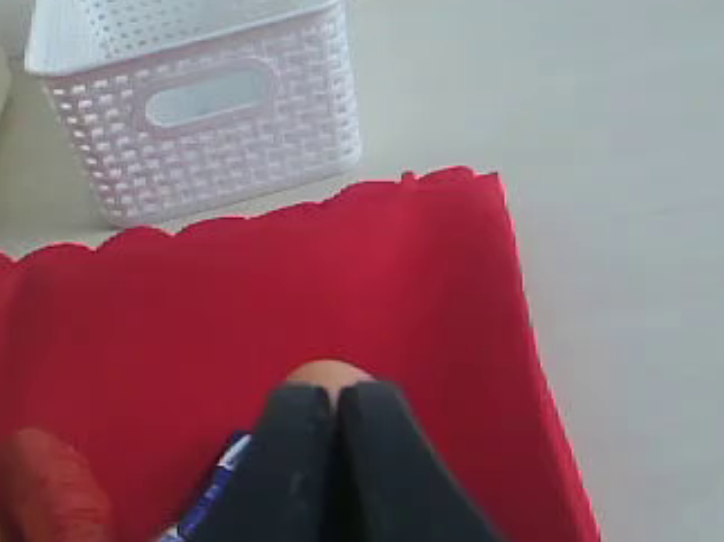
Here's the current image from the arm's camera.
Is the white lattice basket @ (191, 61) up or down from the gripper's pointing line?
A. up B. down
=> B.
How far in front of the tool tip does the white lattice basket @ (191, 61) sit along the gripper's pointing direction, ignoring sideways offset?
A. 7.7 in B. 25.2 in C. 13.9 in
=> C.
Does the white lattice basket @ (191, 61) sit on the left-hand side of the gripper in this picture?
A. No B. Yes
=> B.
